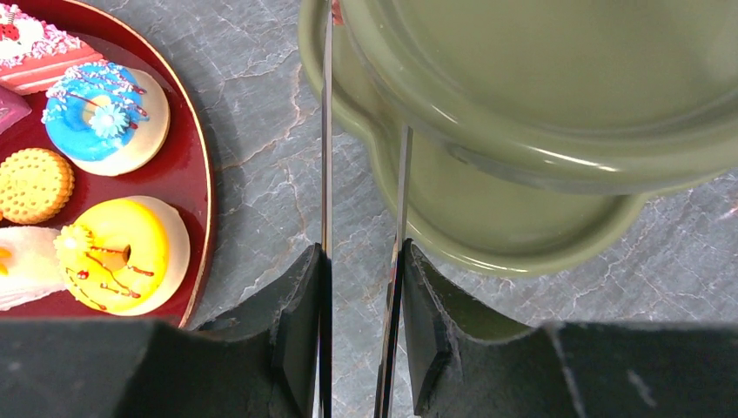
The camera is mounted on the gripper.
estimated 3D distance, the spot at pixel (238, 373) to the spot at pixel (466, 153) (millimetres):
72
depth to the spot at pixel (191, 392) (millimetres):
40
camera range to the spot at pixel (238, 373) (millimetres):
50
the spot at pixel (247, 188) camera distance (millimetres):
239
the spot at pixel (667, 69) z distance from camera (millimetres):
89
